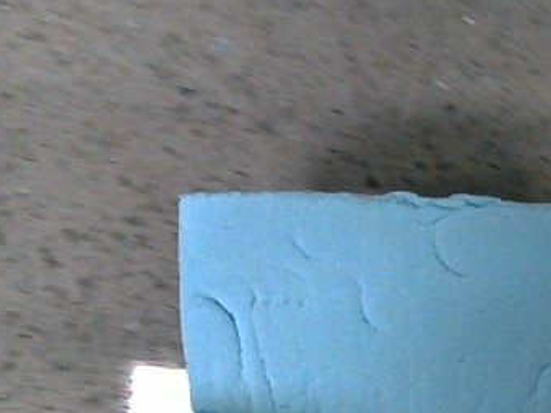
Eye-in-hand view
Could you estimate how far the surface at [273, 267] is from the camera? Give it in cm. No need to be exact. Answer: around 7 cm
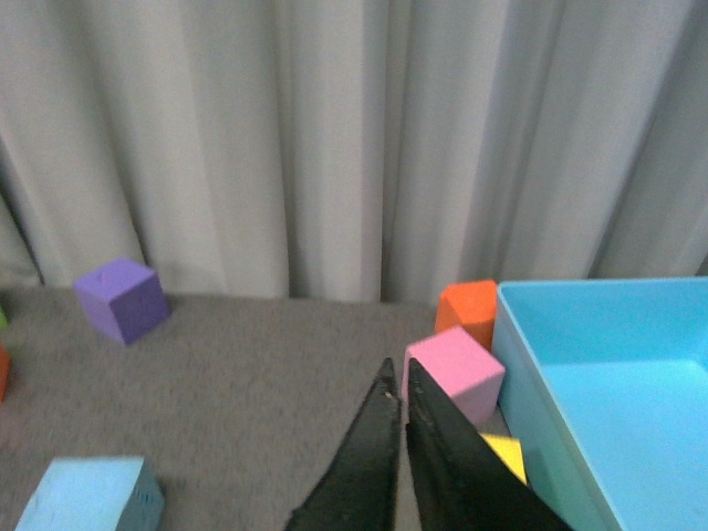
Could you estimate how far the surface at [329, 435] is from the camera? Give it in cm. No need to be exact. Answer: around 38 cm
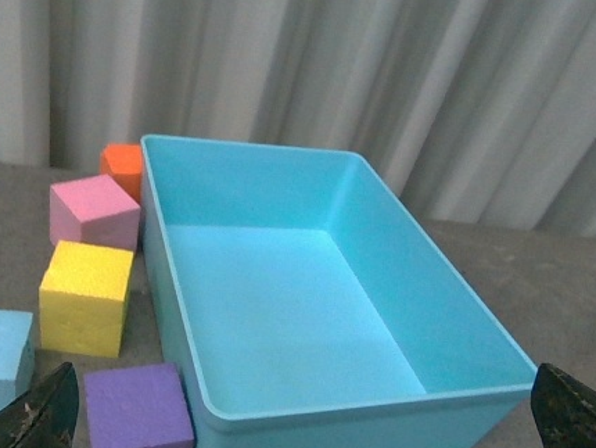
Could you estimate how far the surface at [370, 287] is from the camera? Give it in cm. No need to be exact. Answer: around 57 cm
